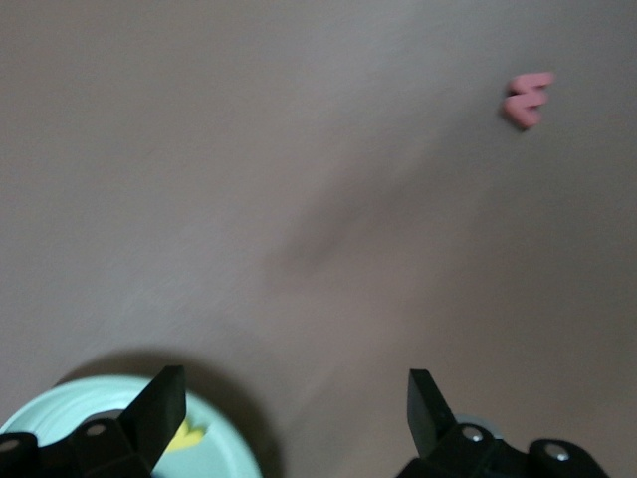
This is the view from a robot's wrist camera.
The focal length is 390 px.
How far does the hand have to reach forward to get level with the green plate @ (231, 451)? (Unit: centimetres)
It may not be in the frame, in which case answer "skip". Answer: 10.0 centimeters or so.
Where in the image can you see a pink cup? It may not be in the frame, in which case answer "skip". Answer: skip
